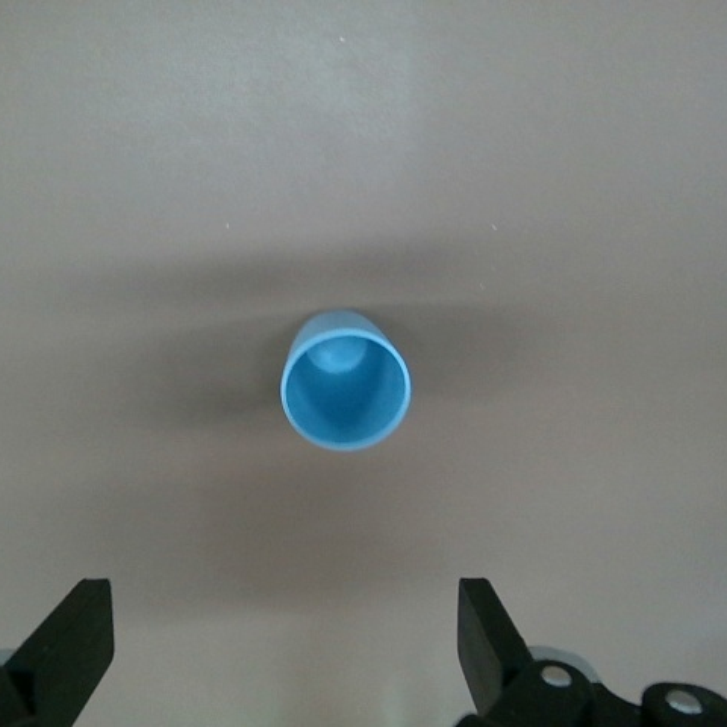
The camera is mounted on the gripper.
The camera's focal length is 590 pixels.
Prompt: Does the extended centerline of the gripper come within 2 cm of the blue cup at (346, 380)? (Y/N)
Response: N.

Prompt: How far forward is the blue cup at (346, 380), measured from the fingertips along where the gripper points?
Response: 273 mm.

